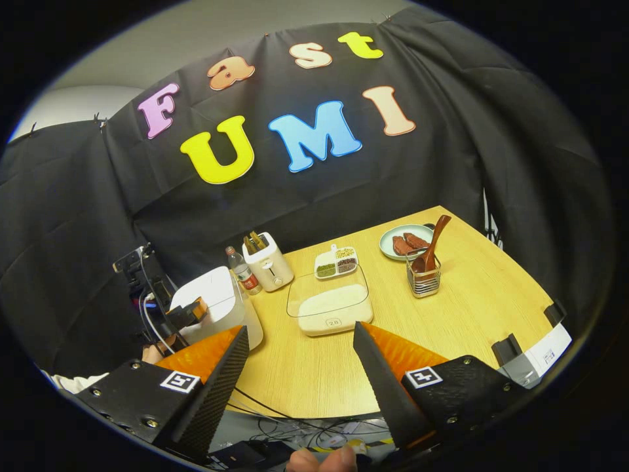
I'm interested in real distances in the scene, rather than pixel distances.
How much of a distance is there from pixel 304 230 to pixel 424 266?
617mm

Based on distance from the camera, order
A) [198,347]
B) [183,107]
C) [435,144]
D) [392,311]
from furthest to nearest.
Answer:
1. [435,144]
2. [183,107]
3. [392,311]
4. [198,347]

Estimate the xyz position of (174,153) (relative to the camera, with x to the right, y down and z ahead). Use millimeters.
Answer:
(-623, -432, 729)

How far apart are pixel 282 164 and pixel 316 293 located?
1.989ft

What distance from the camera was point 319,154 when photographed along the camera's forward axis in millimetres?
852

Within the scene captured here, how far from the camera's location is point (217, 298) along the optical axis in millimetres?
471

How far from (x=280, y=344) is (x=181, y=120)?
1076 millimetres

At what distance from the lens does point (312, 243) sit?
1.004m

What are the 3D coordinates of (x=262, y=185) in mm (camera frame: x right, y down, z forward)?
(-223, -248, 872)

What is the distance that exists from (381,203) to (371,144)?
31.5 cm

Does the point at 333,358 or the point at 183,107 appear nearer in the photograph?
the point at 333,358

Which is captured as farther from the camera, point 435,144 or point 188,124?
point 435,144

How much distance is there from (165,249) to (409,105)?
146.9cm

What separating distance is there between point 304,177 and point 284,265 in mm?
445

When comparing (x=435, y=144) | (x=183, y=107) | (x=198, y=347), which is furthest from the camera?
(x=435, y=144)

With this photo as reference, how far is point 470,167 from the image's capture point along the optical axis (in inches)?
30.18

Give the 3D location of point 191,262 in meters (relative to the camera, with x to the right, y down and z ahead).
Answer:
(-0.641, 0.157, 0.962)

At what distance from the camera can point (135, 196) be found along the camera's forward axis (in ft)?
2.471

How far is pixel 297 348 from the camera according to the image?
0.455 m

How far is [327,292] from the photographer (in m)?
0.609

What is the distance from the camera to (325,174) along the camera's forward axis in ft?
2.918

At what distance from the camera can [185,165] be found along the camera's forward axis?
76.3 cm

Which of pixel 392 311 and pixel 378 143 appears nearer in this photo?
pixel 392 311
